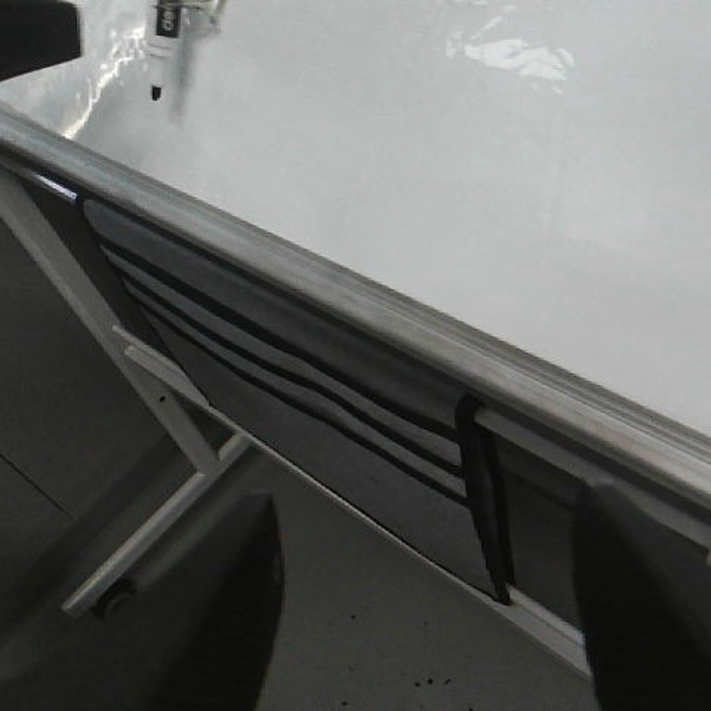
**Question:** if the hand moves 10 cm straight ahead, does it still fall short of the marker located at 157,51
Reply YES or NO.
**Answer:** YES.

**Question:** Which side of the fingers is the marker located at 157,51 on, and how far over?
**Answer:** Maybe 13.1 cm to the left.

